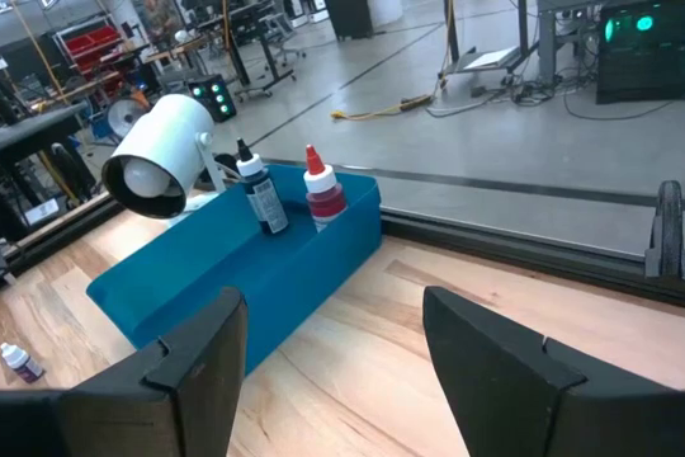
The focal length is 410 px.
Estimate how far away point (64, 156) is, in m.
1.795
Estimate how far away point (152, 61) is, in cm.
426.5
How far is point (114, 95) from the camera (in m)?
4.381
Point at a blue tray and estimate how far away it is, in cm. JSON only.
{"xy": [288, 267], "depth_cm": 32.7}
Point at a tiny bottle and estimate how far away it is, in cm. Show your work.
Pixel: (260, 189)
Edges: (238, 140), (279, 232)
Size in the image = √((279 - 238)² + (232 - 140)²) = 101 px
Actual size ≈ 11.7 cm
Distance from the camera = focal length × actual size / size in the image = 410 × 11.7 / 101 = 47.5 cm
